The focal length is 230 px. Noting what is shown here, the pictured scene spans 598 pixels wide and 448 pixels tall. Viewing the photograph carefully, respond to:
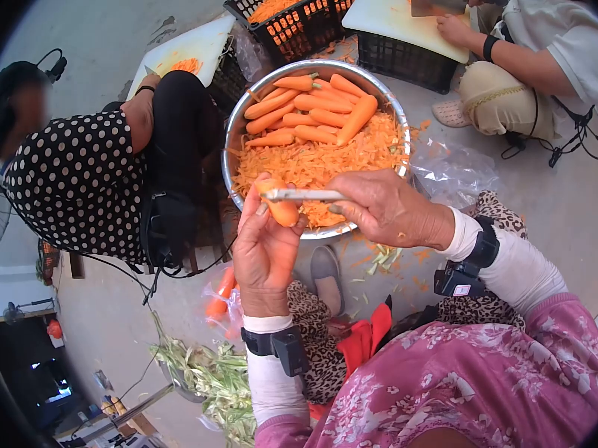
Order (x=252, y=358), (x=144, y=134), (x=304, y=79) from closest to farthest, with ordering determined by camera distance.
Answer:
(x=252, y=358) < (x=144, y=134) < (x=304, y=79)

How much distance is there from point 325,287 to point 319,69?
2.278ft

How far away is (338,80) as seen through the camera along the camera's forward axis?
0.601m

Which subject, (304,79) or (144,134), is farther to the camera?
(304,79)

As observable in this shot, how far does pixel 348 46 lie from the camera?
70.5cm

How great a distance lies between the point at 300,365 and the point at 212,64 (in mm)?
792

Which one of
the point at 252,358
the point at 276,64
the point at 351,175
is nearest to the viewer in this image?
the point at 351,175

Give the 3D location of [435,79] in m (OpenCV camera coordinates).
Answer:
(0.468, -0.505, 0.577)

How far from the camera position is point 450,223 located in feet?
0.651

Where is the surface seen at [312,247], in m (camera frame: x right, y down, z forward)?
(0.042, 0.073, 0.723)

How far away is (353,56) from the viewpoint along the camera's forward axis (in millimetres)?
698

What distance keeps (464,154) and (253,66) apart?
0.743 m

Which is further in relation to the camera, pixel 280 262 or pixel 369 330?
pixel 369 330

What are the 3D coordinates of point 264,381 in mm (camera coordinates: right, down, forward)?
(-51, 219, 262)

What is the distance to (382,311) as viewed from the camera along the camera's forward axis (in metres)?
0.465

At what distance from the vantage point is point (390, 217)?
201mm

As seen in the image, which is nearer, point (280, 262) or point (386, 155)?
point (280, 262)

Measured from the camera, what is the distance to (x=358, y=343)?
40.1 centimetres

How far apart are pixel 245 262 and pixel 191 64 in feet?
2.405

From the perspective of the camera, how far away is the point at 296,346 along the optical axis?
229 mm

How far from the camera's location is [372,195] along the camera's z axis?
199mm

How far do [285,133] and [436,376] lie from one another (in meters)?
0.723

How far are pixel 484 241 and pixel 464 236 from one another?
0.029m
